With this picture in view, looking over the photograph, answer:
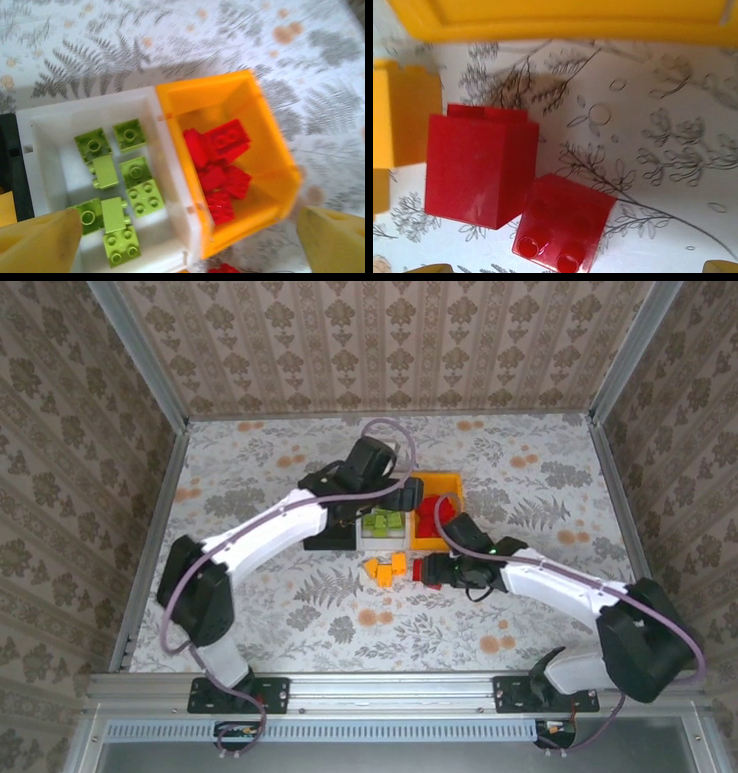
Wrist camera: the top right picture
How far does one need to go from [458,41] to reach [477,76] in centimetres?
3.3

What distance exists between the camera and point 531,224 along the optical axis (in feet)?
0.40

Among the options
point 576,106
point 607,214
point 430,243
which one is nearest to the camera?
point 607,214

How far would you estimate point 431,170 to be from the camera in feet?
0.40

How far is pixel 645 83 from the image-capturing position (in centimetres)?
12.7

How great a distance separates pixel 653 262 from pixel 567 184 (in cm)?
4.8

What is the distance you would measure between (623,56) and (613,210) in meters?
0.06

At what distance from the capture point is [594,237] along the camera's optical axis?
4.57 inches

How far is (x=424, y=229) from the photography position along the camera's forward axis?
0.537ft

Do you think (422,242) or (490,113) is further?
(422,242)

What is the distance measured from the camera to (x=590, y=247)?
0.12m

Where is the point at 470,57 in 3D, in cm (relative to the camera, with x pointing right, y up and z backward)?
(-3.8, 3.6, -15.0)

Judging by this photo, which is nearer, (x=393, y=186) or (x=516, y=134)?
(x=516, y=134)

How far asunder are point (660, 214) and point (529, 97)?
7.4cm

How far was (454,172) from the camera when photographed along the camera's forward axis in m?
0.12

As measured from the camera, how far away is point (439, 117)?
0.12 m

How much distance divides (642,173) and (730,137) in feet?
0.12

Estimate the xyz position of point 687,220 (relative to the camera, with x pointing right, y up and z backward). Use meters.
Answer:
(0.052, -0.033, -0.124)

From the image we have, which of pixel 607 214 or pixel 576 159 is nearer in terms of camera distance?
pixel 607 214

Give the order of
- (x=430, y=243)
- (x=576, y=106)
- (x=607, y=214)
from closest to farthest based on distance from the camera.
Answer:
(x=607, y=214) → (x=576, y=106) → (x=430, y=243)

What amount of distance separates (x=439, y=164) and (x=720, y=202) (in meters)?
0.11

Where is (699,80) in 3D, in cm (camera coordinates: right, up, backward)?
(5.5, 2.1, -12.1)

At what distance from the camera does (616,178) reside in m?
0.13
